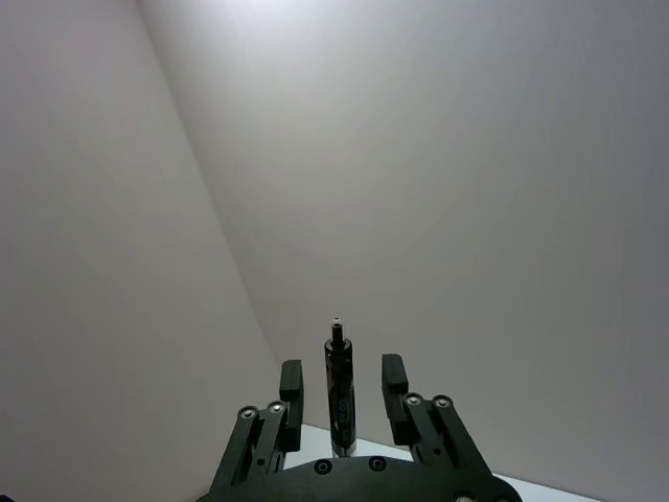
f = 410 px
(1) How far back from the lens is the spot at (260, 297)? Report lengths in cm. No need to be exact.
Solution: ~97 cm
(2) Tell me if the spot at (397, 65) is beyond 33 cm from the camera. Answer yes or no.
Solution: yes
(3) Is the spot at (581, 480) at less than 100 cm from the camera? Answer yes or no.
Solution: yes
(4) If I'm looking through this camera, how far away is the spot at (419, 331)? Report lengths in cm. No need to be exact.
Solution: ~67 cm
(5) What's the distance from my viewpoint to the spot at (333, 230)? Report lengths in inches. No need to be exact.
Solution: ~28 in
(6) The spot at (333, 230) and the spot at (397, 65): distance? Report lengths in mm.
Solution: ~286 mm
